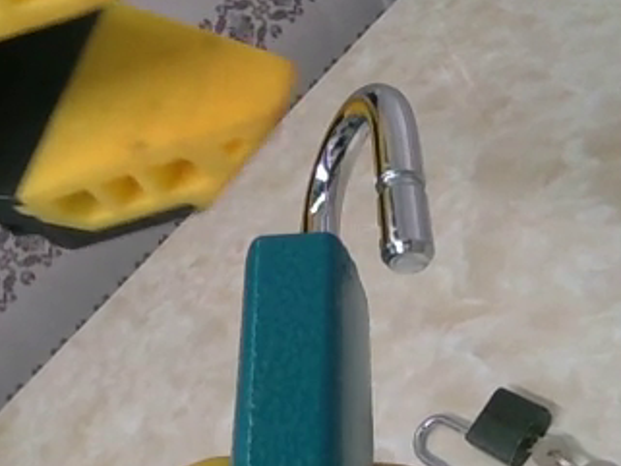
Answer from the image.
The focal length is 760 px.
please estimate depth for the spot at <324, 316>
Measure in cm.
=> 7.7 centimetres
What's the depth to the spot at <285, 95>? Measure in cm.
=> 15.5 centimetres
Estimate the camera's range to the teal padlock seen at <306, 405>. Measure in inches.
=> 2.8 inches
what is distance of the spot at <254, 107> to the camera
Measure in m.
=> 0.153 metres
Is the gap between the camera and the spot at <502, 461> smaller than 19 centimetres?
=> no
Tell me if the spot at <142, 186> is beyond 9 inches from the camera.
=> no
